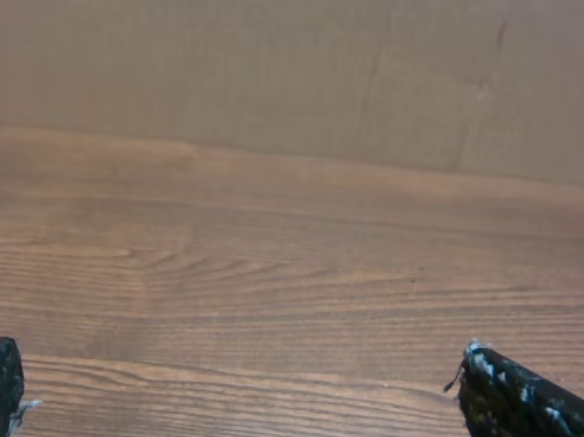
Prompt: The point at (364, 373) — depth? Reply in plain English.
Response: Looks like 12.5 in.

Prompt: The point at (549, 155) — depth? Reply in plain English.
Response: Its depth is about 26.1 in.

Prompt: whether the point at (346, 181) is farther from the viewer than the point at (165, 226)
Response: yes

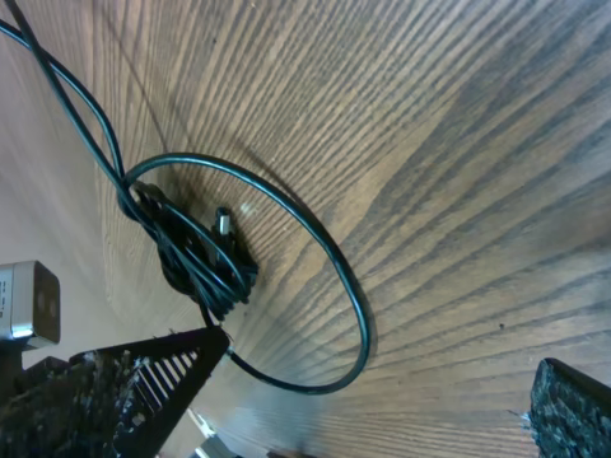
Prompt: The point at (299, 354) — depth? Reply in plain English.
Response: Looks like 11.1 in.

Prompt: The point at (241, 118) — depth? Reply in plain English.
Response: Its depth is about 6.9 in.

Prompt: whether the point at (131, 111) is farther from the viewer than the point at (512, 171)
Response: yes

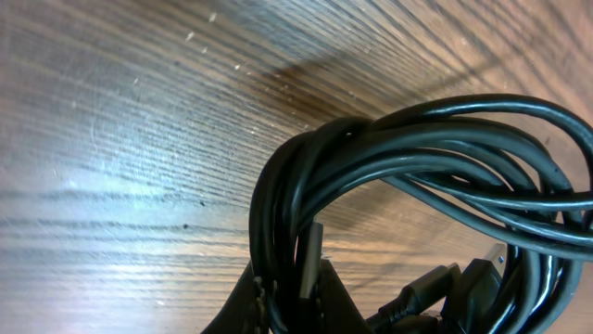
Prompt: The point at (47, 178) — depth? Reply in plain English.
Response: Looks like 4.9 in.

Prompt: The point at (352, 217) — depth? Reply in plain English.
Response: Its depth is about 7.2 in.

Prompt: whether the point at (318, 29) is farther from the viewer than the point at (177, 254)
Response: no

